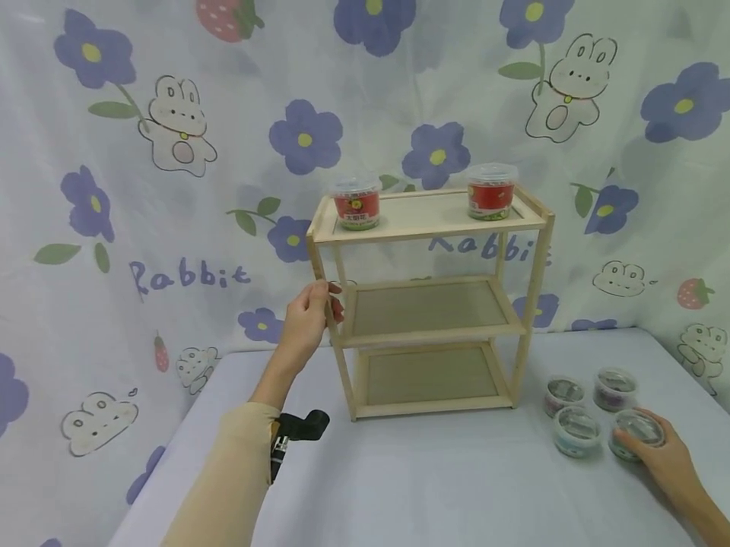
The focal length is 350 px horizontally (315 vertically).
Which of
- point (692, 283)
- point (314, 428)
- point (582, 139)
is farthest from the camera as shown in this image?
point (692, 283)

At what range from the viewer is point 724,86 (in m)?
0.463

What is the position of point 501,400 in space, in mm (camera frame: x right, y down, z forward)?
(255, 265, 642)

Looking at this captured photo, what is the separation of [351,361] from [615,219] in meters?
0.626

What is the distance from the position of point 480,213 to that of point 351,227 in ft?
0.559

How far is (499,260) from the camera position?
638 millimetres

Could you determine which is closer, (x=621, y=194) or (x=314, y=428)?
(x=314, y=428)

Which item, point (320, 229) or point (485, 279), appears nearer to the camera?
point (320, 229)

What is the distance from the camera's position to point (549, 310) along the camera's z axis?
0.751m

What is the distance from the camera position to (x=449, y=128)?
21.94 inches

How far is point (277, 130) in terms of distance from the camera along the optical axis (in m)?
0.573

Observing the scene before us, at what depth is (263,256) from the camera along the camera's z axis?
2.435 feet

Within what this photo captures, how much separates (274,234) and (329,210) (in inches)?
8.73

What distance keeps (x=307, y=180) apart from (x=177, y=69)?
0.788 ft

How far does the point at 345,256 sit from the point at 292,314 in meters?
0.252

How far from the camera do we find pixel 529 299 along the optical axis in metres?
0.500

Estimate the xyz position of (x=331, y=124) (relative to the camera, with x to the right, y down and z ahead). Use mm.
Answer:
(-50, -258, 558)

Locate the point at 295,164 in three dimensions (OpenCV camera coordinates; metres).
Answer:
(-0.114, -0.202, 0.606)

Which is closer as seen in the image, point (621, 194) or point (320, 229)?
point (320, 229)

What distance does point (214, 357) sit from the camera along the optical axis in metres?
0.884

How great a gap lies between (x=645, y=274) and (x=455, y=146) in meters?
0.477

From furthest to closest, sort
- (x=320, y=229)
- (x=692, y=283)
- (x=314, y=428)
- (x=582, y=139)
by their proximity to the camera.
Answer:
(x=692, y=283)
(x=582, y=139)
(x=320, y=229)
(x=314, y=428)

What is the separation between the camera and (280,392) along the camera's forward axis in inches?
15.79
